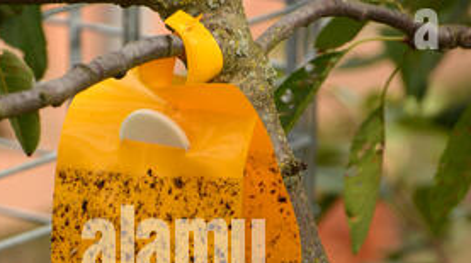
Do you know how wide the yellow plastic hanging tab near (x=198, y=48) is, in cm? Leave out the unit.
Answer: 1.5
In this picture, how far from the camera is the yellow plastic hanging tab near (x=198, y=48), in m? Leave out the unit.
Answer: 0.671
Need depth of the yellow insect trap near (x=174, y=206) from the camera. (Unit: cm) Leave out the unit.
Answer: 69.3
